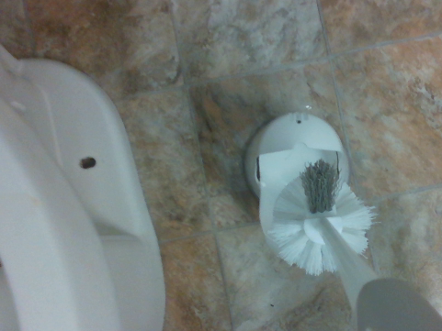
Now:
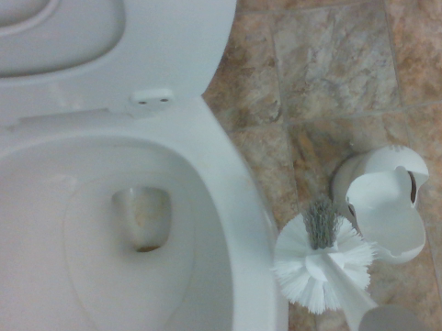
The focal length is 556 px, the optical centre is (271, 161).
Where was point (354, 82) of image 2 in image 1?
[268, 28]
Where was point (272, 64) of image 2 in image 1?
[165, 9]
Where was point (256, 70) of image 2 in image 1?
[145, 18]
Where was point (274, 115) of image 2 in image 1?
[171, 76]
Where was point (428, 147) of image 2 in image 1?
[360, 105]
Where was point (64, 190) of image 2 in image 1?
out of view
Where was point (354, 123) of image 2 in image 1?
[269, 80]
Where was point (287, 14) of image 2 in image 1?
out of view
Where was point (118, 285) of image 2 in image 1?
out of view
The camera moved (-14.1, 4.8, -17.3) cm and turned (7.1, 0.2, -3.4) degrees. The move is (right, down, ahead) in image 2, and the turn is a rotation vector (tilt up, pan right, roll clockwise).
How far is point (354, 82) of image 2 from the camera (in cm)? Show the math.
Match in image 1: (268, 28)
Lens distortion: small
Corrected for the turn = (268, 28) rotated by (-7.1, -0.2, 3.4) degrees = (272, 99)
Disparity in x = 272 - 354 = -82 px
Pixels from centre = 272 - 271 = 1 px
Depth = (focal length * move right - pixels from centre * move ahead) / disparity = (556 * (-14.1) - 1 * (-17.3)) / (-82) = (-7839.6 - (-17.3)) / (-82) = -7822.3 / (-82) = 95.4 cm
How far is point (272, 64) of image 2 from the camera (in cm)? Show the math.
Match in image 1: (165, 9)
Lens distortion: small
Corrected for the turn = (165, 9) rotated by (-7.1, -0.2, 3.4) degrees = (173, 75)
Disparity in x = 173 - 272 = -99 px
Pixels from centre = 173 - 271 = -98 px
Depth = (focal length * move right - pixels from centre * move ahead) / disparity = (556 * (-14.1) - (-98) * (-17.3)) / (-99) = (-7839.6 - 1695.4) / (-99) = -9535 / (-99) = 96.3 cm
